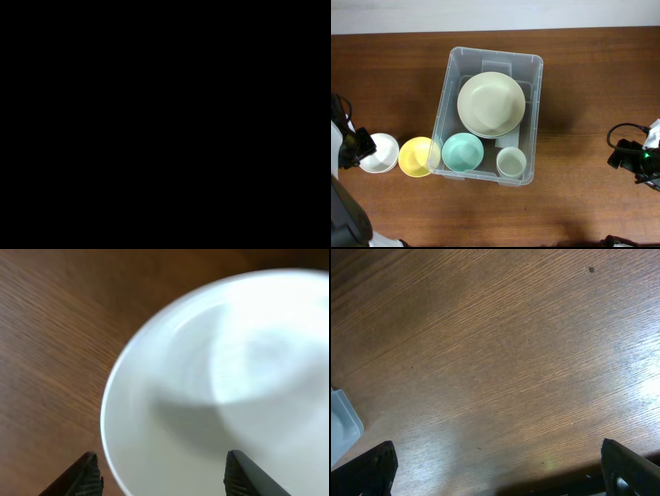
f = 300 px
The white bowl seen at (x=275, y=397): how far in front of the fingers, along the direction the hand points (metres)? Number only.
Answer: 0.059
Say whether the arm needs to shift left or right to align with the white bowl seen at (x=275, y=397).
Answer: right
